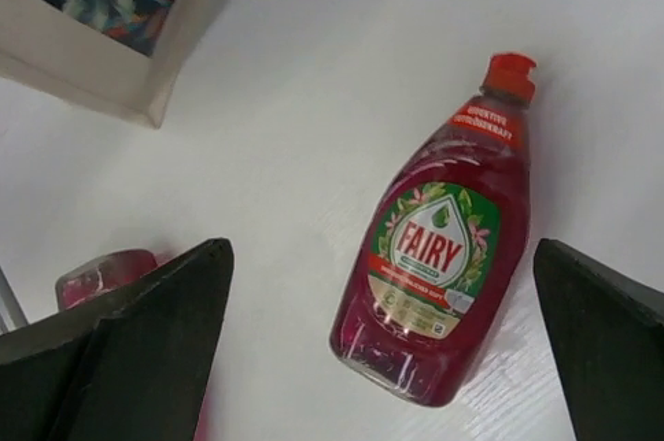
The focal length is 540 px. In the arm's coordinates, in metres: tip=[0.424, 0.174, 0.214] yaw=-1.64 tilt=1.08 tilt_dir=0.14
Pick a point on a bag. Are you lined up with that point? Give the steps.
Bag: at (72, 2)
Spot straight below the gripper: (487, 264)
Offset right in the image ≈ -0.258 m
Offset up in the image ≈ 0.175 m
Image right, in the arm's axes = (cos(yaw), sin(yaw)) = (cos(-1.64), sin(-1.64)) = (-0.069, -0.998)
Image up, in the arm's axes = (-sin(yaw), cos(yaw)) = (0.998, -0.069)
Move = offset right × image right + offset up × image up = -0.258 × (-0.069, -0.998) + 0.175 × (0.998, -0.069) = (0.192, 0.245) m
Target = tip + move = (0.424, 0.174) + (0.192, 0.245) = (0.616, 0.419) m
Distance to move = √(0.192² + 0.245²) = 0.311 m
Lined up (within 0.02 m)? 0.311 ≥ 0.02, so no
